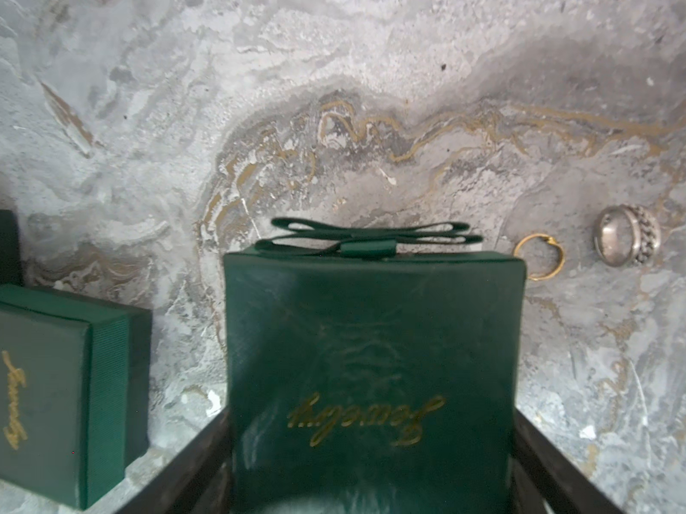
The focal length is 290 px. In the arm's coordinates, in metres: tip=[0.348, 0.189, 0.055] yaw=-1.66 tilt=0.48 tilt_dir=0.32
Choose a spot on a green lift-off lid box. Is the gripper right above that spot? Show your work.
Green lift-off lid box: pixel (60, 379)
Where the gripper would land: (392, 363)
Gap right in the picture ≈ -0.147 m
Gap up in the picture ≈ -0.005 m
Picture right, in the arm's axes = (cos(yaw), sin(yaw)) = (cos(-1.66), sin(-1.66)) = (-0.089, -0.996)
Picture up, in the arm's axes = (-sin(yaw), cos(yaw)) = (0.996, -0.089)
Move = gap right × picture right + gap up × picture up = -0.147 × (-0.089, -0.996) + (-0.005) × (0.996, -0.089) = (0.008, 0.147) m
Target = tip + move = (0.348, 0.189) + (0.008, 0.147) = (0.356, 0.336) m
Length of the move = √(0.008² + 0.147²) = 0.147 m
Lined up (within 0.02 m)? 0.147 ≥ 0.02, so no
